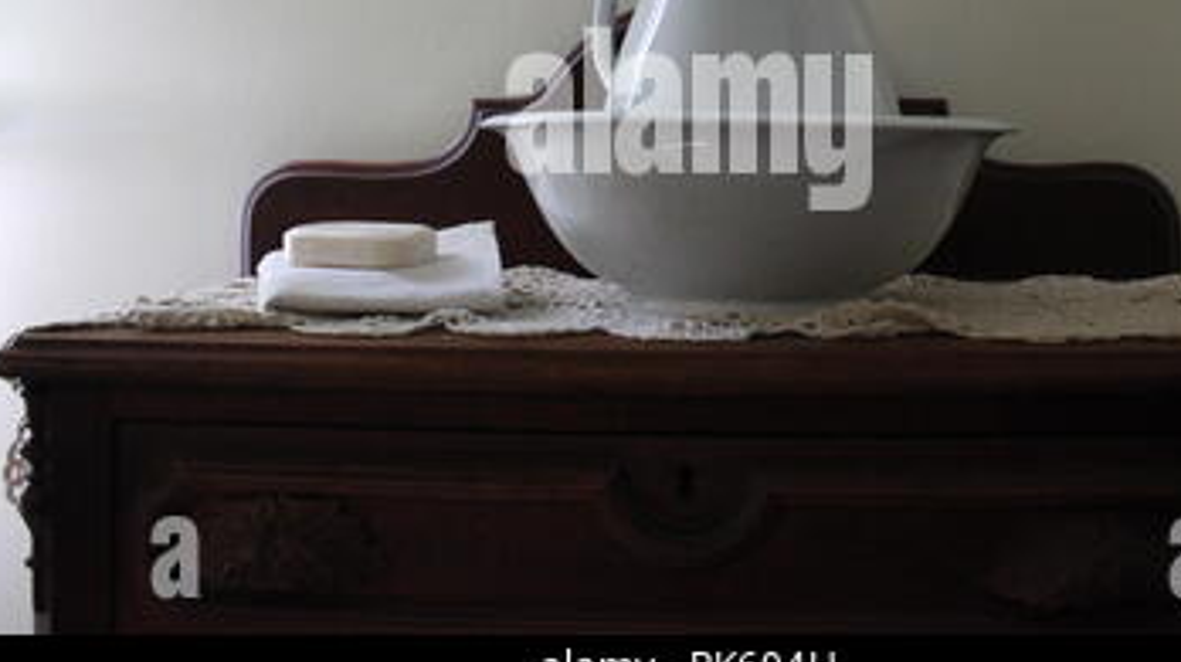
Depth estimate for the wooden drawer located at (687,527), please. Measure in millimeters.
It's roughly 1022 millimeters from the lens.
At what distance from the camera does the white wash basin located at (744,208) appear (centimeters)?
Somewhere near 106.3 centimeters.
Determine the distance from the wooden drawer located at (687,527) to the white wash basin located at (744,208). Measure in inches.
Around 8.3 inches, point to point.
